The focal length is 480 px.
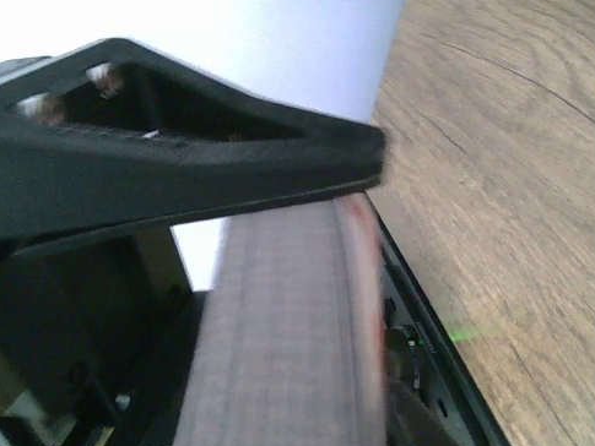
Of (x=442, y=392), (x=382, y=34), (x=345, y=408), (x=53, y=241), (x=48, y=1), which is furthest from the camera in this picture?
(x=382, y=34)

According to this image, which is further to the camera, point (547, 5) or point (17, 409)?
point (547, 5)

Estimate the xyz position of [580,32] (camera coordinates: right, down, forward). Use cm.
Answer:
(15.1, -10.1, 25.1)

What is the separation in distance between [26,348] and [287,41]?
490 millimetres

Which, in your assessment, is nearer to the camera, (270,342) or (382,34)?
(270,342)

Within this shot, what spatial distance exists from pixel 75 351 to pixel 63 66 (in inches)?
2.53

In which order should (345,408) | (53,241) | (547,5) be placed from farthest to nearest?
(547,5) > (53,241) > (345,408)

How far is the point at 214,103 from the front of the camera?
9.9 cm

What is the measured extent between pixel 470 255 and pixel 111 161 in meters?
0.298

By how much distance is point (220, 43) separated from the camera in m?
0.522

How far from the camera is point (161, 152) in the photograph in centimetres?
8.4

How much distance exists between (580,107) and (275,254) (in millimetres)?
233

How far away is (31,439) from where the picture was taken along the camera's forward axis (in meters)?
0.116

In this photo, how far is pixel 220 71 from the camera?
54.0cm

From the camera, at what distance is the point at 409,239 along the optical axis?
42.8cm

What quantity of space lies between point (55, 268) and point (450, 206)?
0.313 m

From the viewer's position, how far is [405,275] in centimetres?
43.3

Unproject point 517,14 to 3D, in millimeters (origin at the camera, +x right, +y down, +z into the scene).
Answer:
(139, -133, 301)

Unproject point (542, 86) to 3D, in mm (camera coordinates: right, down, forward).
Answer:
(143, -80, 276)

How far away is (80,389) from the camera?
11.0 cm

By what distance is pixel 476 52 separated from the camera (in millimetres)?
342

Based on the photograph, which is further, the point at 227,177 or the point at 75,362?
the point at 75,362
